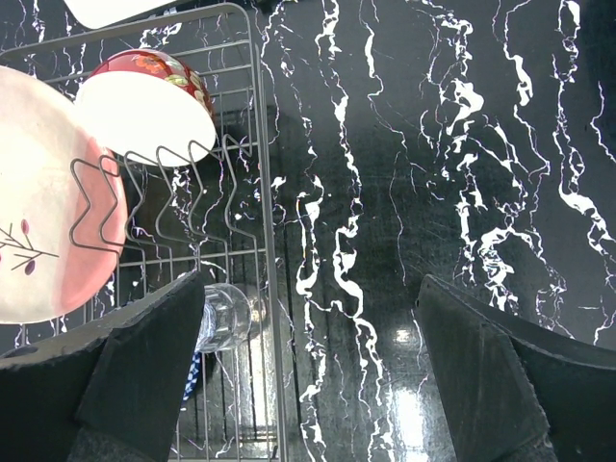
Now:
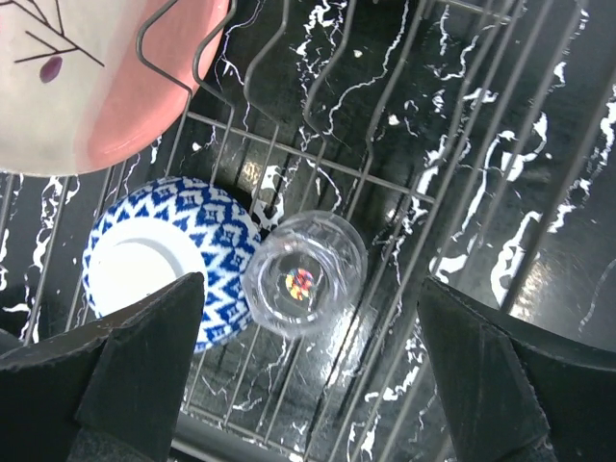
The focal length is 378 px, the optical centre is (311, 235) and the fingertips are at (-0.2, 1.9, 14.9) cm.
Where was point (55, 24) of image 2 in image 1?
[27, 246]
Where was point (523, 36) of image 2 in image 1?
[284, 144]
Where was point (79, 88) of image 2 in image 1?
[47, 272]
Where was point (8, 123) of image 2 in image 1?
[13, 300]
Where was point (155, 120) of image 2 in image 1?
[99, 275]
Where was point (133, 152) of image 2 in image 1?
[89, 296]
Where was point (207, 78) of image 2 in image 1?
[126, 241]
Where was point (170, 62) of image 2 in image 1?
[100, 241]
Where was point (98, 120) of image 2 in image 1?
[63, 286]
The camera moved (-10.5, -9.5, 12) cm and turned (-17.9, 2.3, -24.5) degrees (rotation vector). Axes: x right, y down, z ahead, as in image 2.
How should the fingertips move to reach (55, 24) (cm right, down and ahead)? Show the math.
Same point in image 1: (27, 246)
Lens distortion: small
Corrected for the turn = (27, 246) rotated by (17.9, -2.3, 24.5) degrees = (24, -15)
Shift in y = -15 - 24 = -39 px
Pixels from centre = -15 - 235 = -250 px
Depth = (focal length · move down - pixels from centre · move ahead) / shift = (378 · (-9.5) - (-250) · 12) / (-39) = (-3591 - (-3000)) / (-39) = -591 / (-39) = 15.2 cm
Right of the camera ≈ -10.5 cm
Down from the camera ≈ -8.6 cm
From the fingertips = (right, down, depth) - fingertips = (-10.5, -8.6, 15.2) - (-0.2, 1.9, 14.9) = (-10.3, -10.5, 0.3) cm
Between the fingers? no
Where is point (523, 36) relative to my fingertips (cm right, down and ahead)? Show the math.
Same point in image 1: (284, 144)
Lens distortion: small
Corrected for the turn = (284, 144) rotated by (17.9, -2.3, 24.5) degrees = (338, 0)
Shift in x = 338 - 523 = -185 px
Pixels from centre = 338 - 311 = 27 px
Depth = (focal length · move right - pixels from centre · move ahead) / shift = (378 · (-10.5) - 27 · 12) / (-185) = (-3969 - 324) / (-185) = -4293 / (-185) = 23.2 cm
Right of the camera ≈ 13.2 cm
Down from the camera ≈ -12.4 cm
From the fingertips = (right, down, depth) - fingertips = (13.2, -12.4, 23.2) - (-0.2, 1.9, 14.9) = (13.4, -14.3, 8.3) cm
Between the fingers? no
